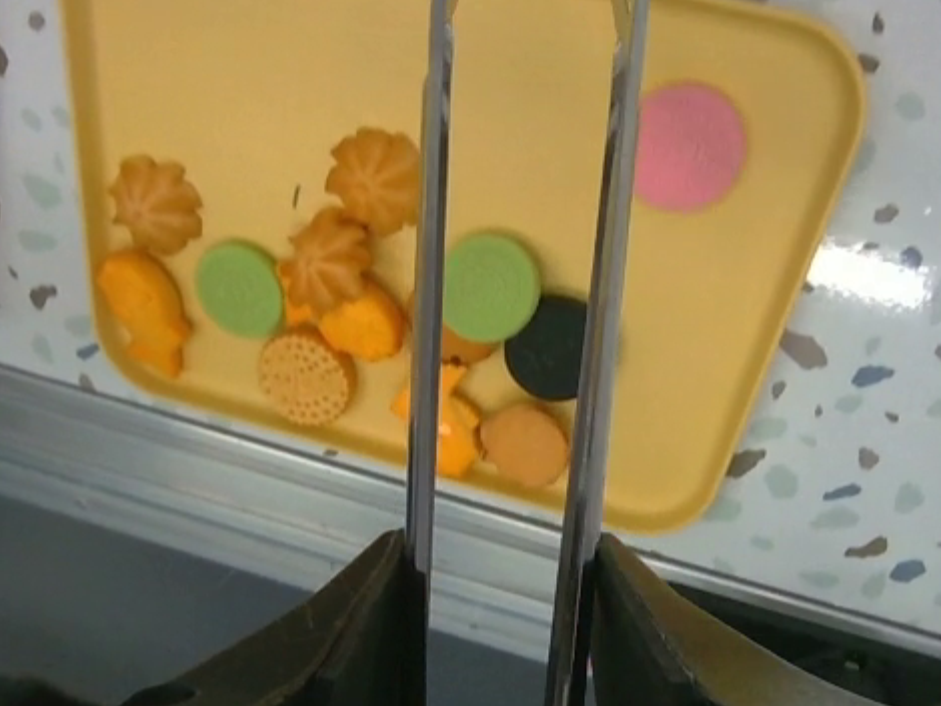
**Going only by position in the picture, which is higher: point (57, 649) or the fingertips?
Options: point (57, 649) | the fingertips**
the fingertips

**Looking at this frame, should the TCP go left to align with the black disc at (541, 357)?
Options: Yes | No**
No

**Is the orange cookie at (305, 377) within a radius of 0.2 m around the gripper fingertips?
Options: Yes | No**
No

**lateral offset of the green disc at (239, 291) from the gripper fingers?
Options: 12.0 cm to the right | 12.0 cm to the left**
12.0 cm to the left

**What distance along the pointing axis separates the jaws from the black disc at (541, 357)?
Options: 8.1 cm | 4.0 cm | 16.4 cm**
16.4 cm

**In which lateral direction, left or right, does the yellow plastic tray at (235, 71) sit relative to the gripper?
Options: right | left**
left

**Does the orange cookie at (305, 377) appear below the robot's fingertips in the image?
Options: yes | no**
no

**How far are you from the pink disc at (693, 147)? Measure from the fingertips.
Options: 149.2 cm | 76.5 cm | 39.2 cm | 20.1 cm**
20.1 cm

